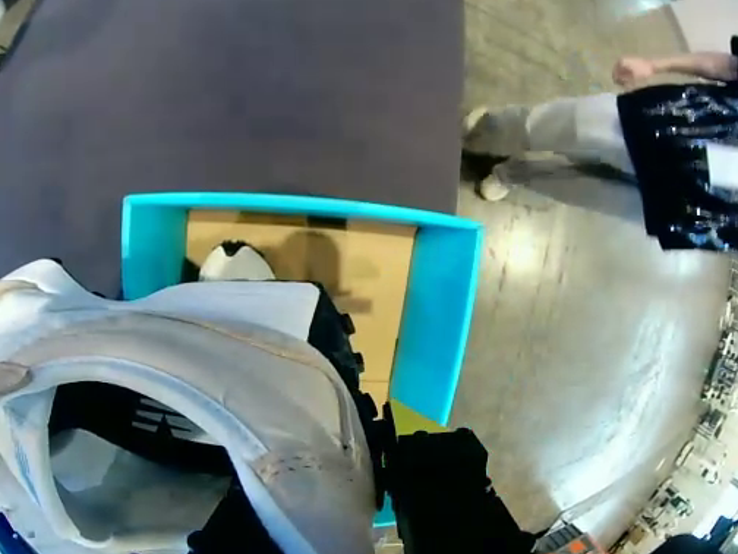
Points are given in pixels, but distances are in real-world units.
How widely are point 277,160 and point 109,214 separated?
0.802 ft

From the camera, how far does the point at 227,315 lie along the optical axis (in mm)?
105

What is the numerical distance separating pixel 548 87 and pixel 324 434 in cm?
180.7

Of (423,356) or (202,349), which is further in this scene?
(423,356)

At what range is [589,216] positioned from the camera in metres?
1.397

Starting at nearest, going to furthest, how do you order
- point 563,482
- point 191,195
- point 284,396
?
point 284,396, point 191,195, point 563,482

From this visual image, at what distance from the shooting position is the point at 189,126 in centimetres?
30.1

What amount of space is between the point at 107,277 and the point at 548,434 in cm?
238.6

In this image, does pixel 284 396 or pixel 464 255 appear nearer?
pixel 284 396

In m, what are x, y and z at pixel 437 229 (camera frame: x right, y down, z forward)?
(0.073, -0.051, 0.321)

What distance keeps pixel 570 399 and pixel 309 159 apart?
217.7cm

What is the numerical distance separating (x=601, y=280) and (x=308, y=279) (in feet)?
6.193

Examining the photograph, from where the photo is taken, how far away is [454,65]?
1.148 feet

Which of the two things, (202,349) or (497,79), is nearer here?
(202,349)

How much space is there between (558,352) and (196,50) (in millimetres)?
1971

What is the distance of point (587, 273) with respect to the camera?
146.6 cm

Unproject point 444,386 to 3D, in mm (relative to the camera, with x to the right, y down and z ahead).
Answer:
(73, 105, 279)

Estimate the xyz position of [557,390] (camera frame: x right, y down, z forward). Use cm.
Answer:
(119.8, 70.5, 159.6)

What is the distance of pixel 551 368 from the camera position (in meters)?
1.537

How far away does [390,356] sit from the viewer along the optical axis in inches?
15.73

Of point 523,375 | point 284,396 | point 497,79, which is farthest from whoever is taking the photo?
point 523,375

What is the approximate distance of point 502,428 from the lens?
5.076ft

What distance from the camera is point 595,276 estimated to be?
4.875 feet
